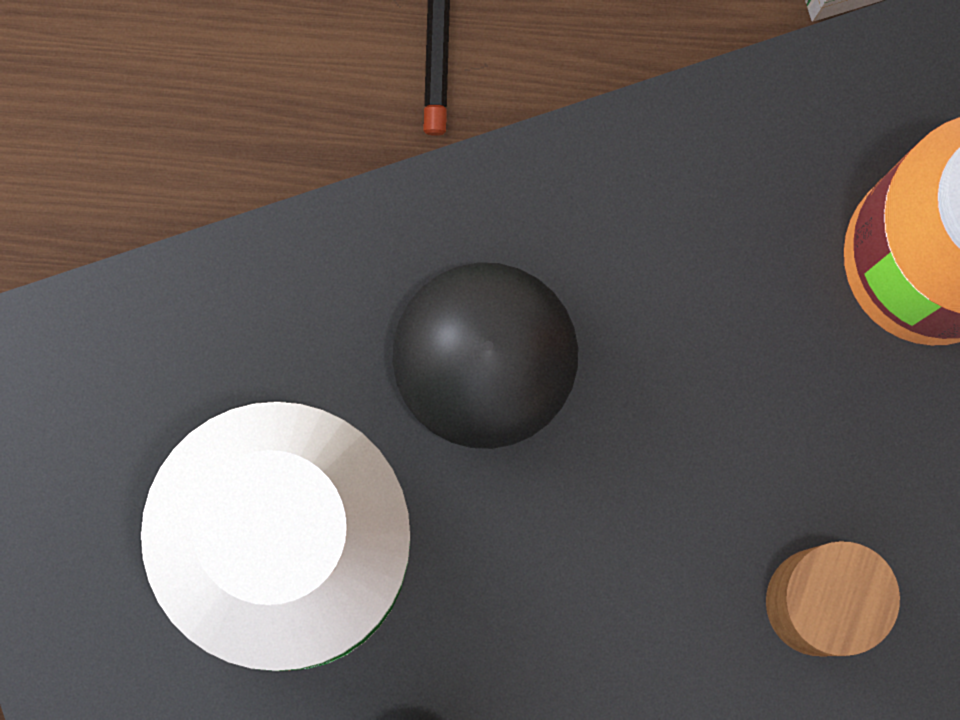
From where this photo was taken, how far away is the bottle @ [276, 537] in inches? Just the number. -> 22.9
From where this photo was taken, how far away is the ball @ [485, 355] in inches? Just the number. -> 26.1
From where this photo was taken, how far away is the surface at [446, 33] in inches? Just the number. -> 42.1
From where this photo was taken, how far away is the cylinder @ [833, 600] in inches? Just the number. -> 26.3
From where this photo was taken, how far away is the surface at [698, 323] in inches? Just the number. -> 27.9
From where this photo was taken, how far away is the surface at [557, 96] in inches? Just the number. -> 42.3
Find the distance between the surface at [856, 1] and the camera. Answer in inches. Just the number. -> 41.9
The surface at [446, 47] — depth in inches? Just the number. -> 42.1
